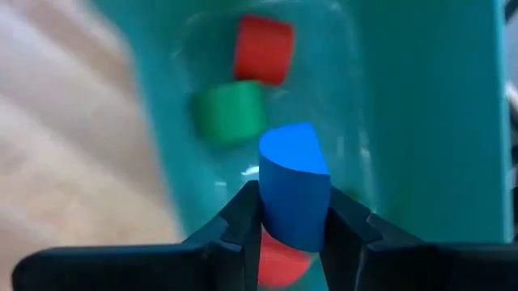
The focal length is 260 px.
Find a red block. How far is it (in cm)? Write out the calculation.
Pixel: (262, 48)
Edges: (259, 80), (269, 18)
Size in pixels = sqrt((269 - 259)**2 + (80 - 18)**2) = 63 px
Real size ~ 3.6 cm
Depth = focal length * real size / size in pixels = 260 * 3.6 / 63 = 14.9 cm
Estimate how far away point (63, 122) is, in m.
0.16
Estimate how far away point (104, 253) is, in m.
0.04
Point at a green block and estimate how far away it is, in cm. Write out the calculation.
Pixel: (229, 111)
Edges: (197, 123), (264, 106)
Size in pixels = sqrt((264 - 197)**2 + (123 - 106)**2) = 69 px
Real size ~ 4.3 cm
Depth = focal length * real size / size in pixels = 260 * 4.3 / 69 = 16.2 cm
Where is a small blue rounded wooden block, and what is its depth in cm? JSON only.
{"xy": [295, 194], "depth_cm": 7.8}
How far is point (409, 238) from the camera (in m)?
0.06
